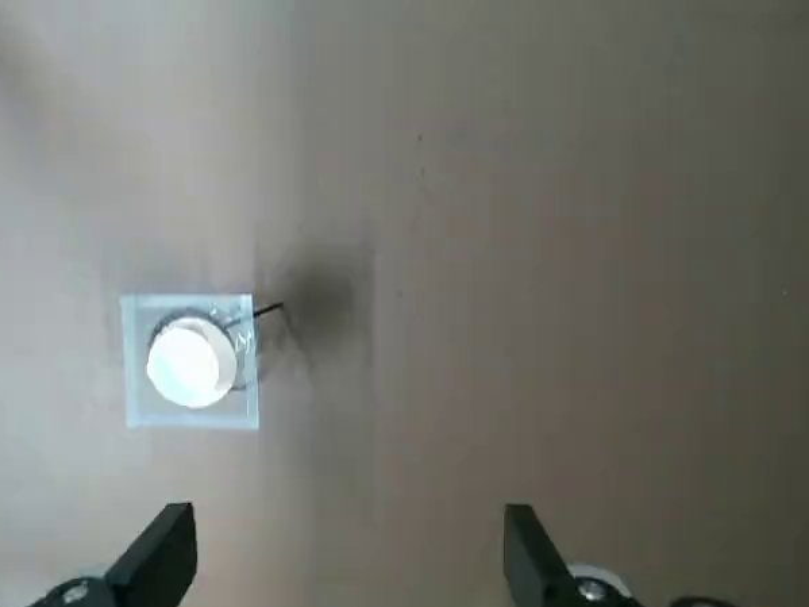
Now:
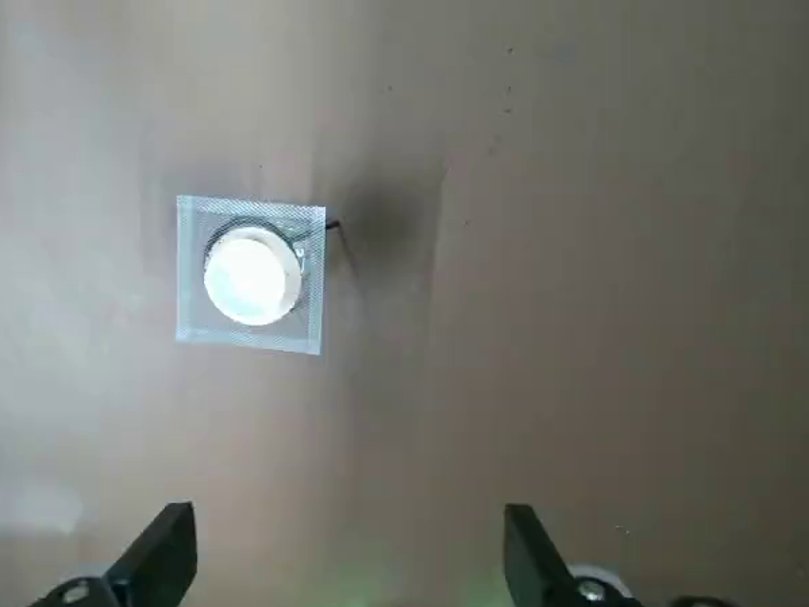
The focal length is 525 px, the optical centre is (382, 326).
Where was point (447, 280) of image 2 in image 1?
[387, 349]
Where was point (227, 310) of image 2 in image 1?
[170, 395]
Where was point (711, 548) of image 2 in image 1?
[682, 592]
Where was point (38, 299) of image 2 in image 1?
[5, 399]
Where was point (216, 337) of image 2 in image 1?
[162, 422]
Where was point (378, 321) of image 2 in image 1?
[327, 392]
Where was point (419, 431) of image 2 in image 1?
[377, 497]
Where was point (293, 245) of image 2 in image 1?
[227, 331]
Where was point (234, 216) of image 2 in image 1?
[172, 309]
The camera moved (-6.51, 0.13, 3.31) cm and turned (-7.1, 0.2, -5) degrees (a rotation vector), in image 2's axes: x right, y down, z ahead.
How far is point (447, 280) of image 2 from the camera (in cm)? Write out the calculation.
In image 1: (387, 349)
Lens distortion: small
With the camera's turn undone = (387, 349) rotated by (7.1, -0.2, 5) degrees = (386, 284)
Disparity in x = 386 - 447 = -61 px
Pixels from centre = 386 - 382 = 4 px
Depth = (focal length * move right - pixels from centre * move ahead) / disparity = (525 * (-6.51) - 4 * 3.31) / (-61) = (-3417.75 - 13.24) / (-61) = -3430.99 / (-61) = 56.2 cm
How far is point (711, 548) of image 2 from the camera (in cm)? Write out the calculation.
In image 1: (682, 592)
Lens distortion: small
With the camera's turn undone = (682, 592) rotated by (7.1, -0.2, 5) degrees = (643, 537)
Disparity in x = 643 - 711 = -68 px
Pixels from centre = 643 - 382 = 261 px
Depth = (focal length * move right - pixels from centre * move ahead) / disparity = (525 * (-6.51) - 261 * 3.31) / (-68) = (-3417.75 - 863.91) / (-68) = -4281.66 / (-68) = 63.0 cm
